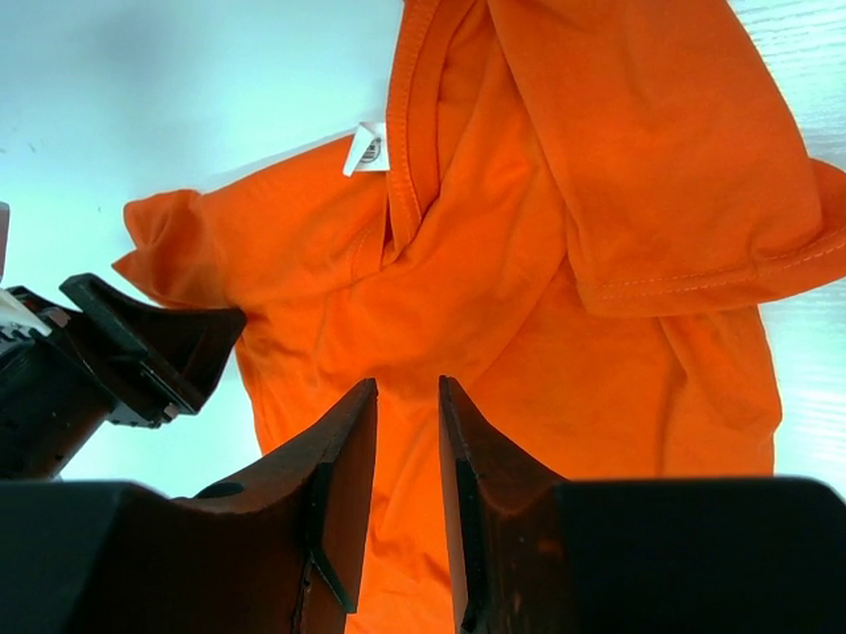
Query: Would a 5 centimetres slot accommodate the small white tag at (368, 151) widthwise? Reply YES or NO.
Result: YES
Query: I need the actual distance from the cloth at (574, 238) to the small white tag at (368, 151), not the on-screen one.
Result: 12.2 centimetres
Query: Depth reading at the cloth?
Result: 25.9 centimetres
Query: Could you estimate how far the small white tag at (368, 151) is from the camera?
Result: 28.9 centimetres
